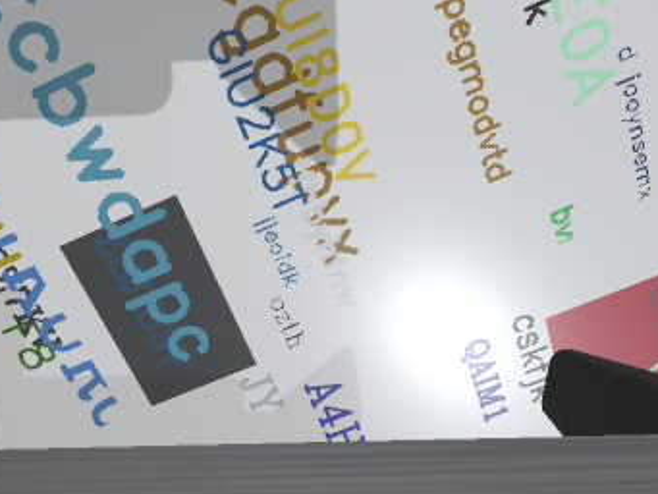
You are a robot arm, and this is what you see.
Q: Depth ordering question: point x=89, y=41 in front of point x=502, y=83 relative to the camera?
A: yep
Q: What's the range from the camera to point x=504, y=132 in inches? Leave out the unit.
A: 6.7
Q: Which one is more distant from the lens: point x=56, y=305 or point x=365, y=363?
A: point x=365, y=363
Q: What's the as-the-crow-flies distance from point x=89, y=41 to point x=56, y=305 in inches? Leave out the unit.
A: 2.9
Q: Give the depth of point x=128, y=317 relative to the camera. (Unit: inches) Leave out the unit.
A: 6.4
